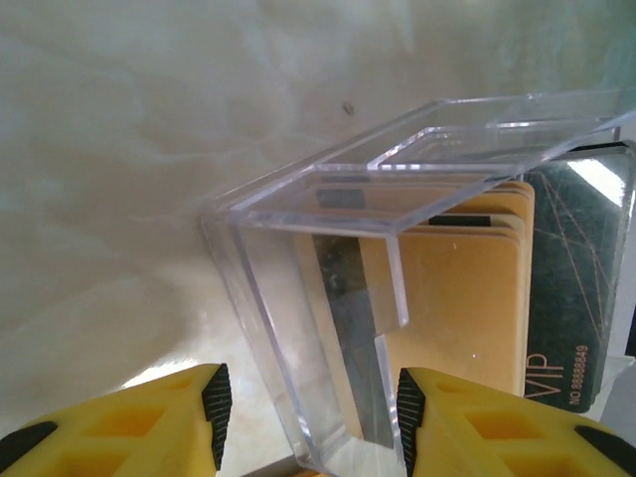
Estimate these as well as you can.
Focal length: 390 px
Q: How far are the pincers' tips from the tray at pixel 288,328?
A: The distance from the fingertips to the tray at pixel 288,328 is 3.0 centimetres.
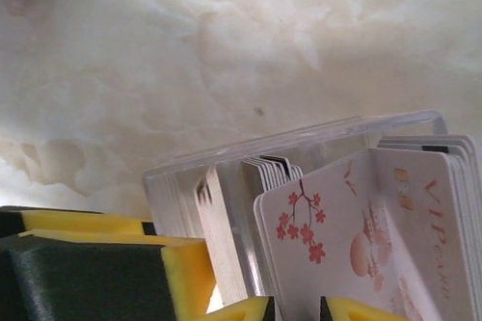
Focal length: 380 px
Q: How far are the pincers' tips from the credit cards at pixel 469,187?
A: The distance from the fingertips to the credit cards at pixel 469,187 is 5.0 centimetres.
